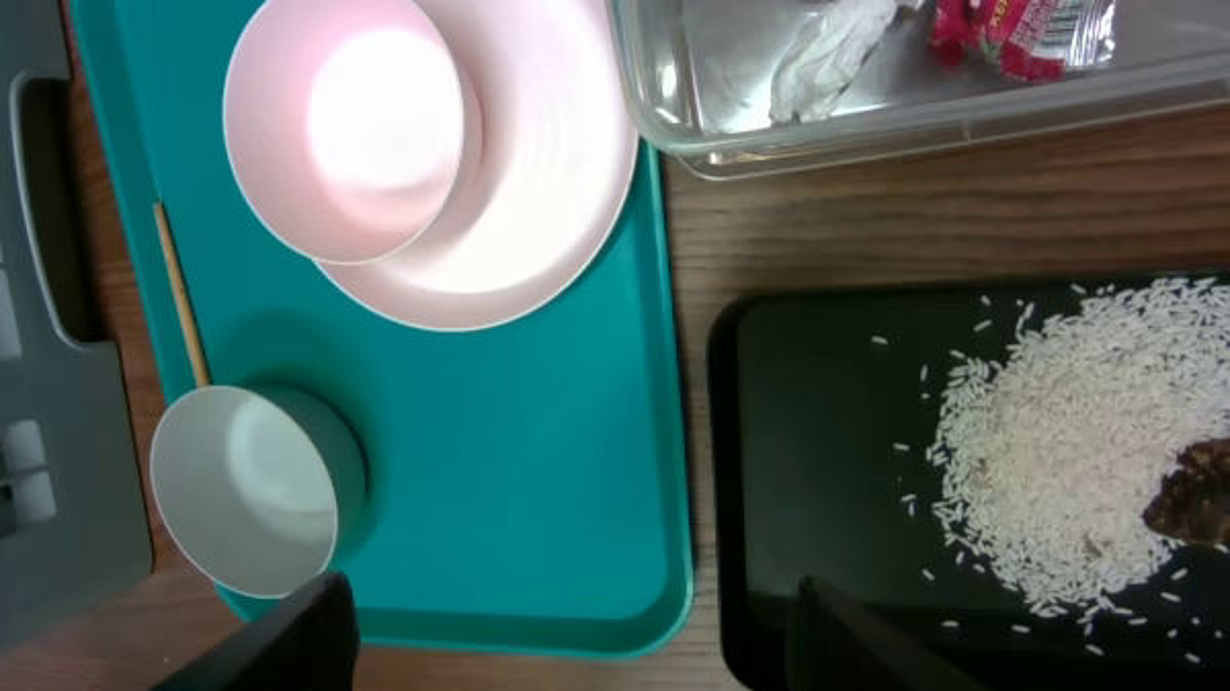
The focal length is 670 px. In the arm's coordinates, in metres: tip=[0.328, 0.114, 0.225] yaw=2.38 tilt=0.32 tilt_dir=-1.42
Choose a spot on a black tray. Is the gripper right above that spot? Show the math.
Black tray: at (816, 407)
Going straight down, the gripper lands at: (697, 331)
Gap right in the image ≈ 0.057 m
Gap up in the image ≈ -0.032 m
Image right, in the arm's axes = (cos(yaw), sin(yaw)) = (cos(2.38), sin(2.38)) = (-0.724, 0.690)
Image up, in the arm's axes = (-sin(yaw), cos(yaw)) = (-0.690, -0.724)
Move = gap right × image right + gap up × image up = 0.057 × (-0.724, 0.690) + (-0.032) × (-0.690, -0.724) = (-0.019, 0.062) m
New position = tip + move = (0.328, 0.114) + (-0.019, 0.062) = (0.309, 0.176) m
Length of the move = √((-0.019)² + 0.062²) = 0.065 m
Lined up (within 0.02 m)? 0.065 ≥ 0.02, so no
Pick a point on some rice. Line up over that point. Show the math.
Rice: at (1069, 423)
Going straight down, the gripper lands at: (697, 331)
Gap right in the image ≈ 0.154 m
Gap up in the image ≈ -0.027 m
Image right, in the arm's axes = (cos(yaw), sin(yaw)) = (cos(2.38), sin(2.38)) = (-0.724, 0.690)
Image up, in the arm's axes = (-sin(yaw), cos(yaw)) = (-0.690, -0.724)
Move = gap right × image right + gap up × image up = 0.154 × (-0.724, 0.690) + (-0.027) × (-0.690, -0.724) = (-0.093, 0.126) m
New position = tip + move = (0.328, 0.114) + (-0.093, 0.126) = (0.235, 0.240) m
Length of the move = √((-0.093)² + 0.126²) = 0.157 m
Lined up before the move (within 0.02 m)? 0.157 ≥ 0.02, so no
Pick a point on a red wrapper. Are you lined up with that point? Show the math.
Red wrapper: at (1040, 39)
Going straight down, the gripper lands at: (697, 331)
Gap right in the image ≈ 0.116 m
Gap up in the image ≈ 0.116 m
Image right, in the arm's axes = (cos(yaw), sin(yaw)) = (cos(2.38), sin(2.38)) = (-0.724, 0.690)
Image up, in the arm's axes = (-sin(yaw), cos(yaw)) = (-0.690, -0.724)
Move = gap right × image right + gap up × image up = 0.116 × (-0.724, 0.690) + 0.116 × (-0.690, -0.724) = (-0.164, -0.004) m
New position = tip + move = (0.328, 0.114) + (-0.164, -0.004) = (0.164, 0.110) m
Length of the move = √((-0.164)² + (-0.004)²) = 0.164 m
Lined up (within 0.02 m)? 0.164 ≥ 0.02, so no
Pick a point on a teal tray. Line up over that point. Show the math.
Teal tray: at (521, 554)
Going straight down, the gripper lands at: (697, 331)
Gap right in the image ≈ -0.088 m
Gap up in the image ≈ -0.129 m
Image right, in the arm's axes = (cos(yaw), sin(yaw)) = (cos(2.38), sin(2.38)) = (-0.724, 0.690)
Image up, in the arm's axes = (-sin(yaw), cos(yaw)) = (-0.690, -0.724)
Move = gap right × image right + gap up × image up = -0.088 × (-0.724, 0.690) + (-0.129) × (-0.690, -0.724) = (0.153, 0.033) m
New position = tip + move = (0.328, 0.114) + (0.153, 0.033) = (0.481, 0.147) m
Length of the move = √(0.153² + 0.033²) = 0.157 m
Lined up before the move (within 0.02 m)? 0.157 ≥ 0.02, so no
